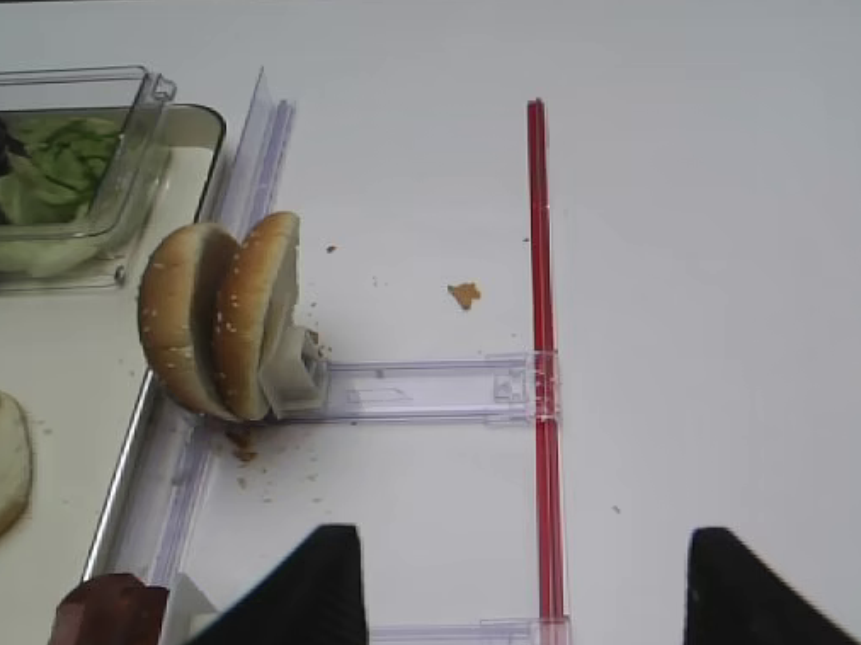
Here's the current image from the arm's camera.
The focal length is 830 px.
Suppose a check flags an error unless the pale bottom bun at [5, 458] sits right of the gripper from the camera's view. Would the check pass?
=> no
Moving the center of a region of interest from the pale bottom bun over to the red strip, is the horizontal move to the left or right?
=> right
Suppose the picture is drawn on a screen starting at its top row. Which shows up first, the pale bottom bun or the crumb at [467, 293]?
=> the crumb
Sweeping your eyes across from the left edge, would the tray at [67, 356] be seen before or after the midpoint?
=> before
